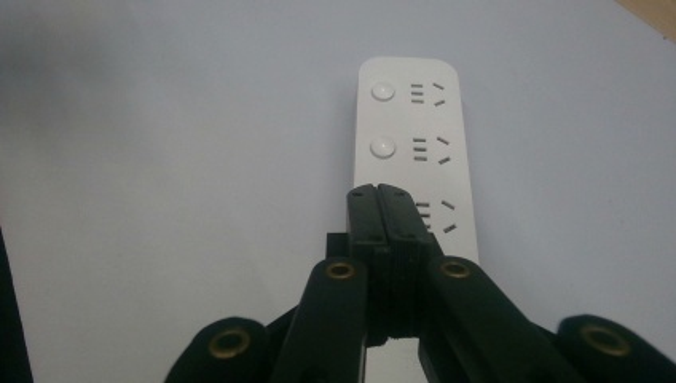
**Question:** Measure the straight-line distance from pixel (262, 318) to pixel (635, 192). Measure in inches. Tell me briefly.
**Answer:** They're about 10 inches apart.

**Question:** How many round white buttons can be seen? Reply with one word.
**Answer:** Two

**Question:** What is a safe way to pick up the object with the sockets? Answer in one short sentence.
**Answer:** Grip it by its long outer sides and keep the fingertips out of the slots.

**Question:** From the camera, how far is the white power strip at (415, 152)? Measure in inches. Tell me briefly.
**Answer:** 8 inches or so.

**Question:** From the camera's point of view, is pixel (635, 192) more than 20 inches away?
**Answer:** no

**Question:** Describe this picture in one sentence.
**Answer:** A black gripper with its jaws closed is over a white power strip lying on a plain pale surface.

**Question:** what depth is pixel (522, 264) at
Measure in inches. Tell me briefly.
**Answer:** 8 inches.

